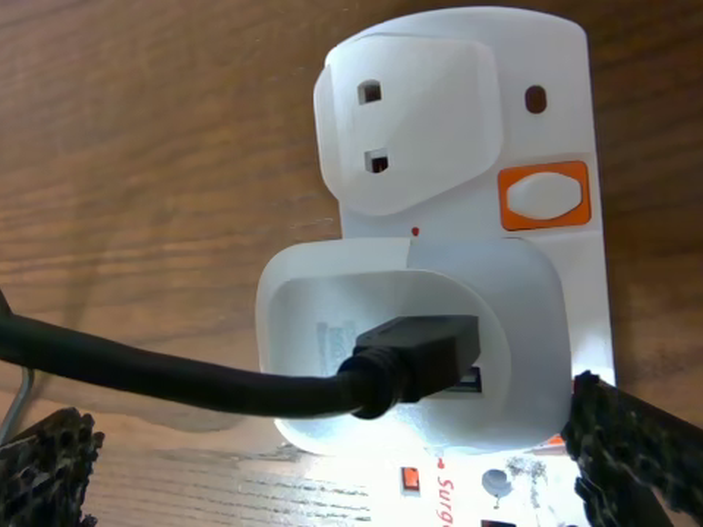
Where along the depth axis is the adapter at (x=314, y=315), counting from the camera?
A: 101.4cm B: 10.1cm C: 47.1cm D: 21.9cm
B: 10.1cm
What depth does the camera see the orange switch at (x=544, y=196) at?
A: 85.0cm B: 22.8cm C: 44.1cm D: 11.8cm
D: 11.8cm
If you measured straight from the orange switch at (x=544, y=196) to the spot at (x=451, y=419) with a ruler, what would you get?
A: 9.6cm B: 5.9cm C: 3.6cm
B: 5.9cm
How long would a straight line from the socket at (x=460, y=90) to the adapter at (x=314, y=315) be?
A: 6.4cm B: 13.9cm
A: 6.4cm
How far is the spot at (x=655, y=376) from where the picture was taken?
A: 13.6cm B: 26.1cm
A: 13.6cm
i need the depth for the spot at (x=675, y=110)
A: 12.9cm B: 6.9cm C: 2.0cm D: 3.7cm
A: 12.9cm
